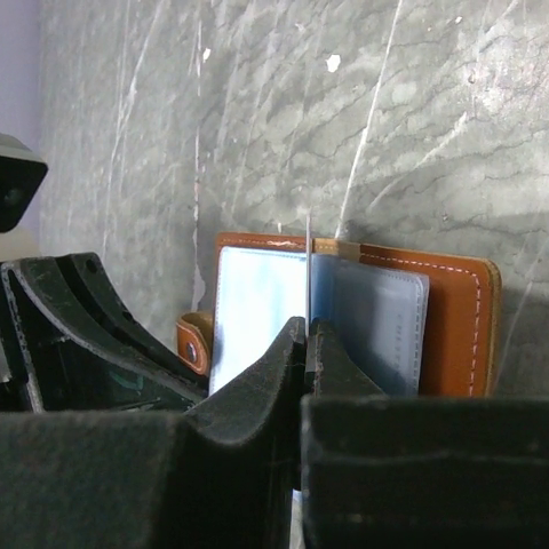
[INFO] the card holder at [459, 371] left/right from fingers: right by 0.037 meters
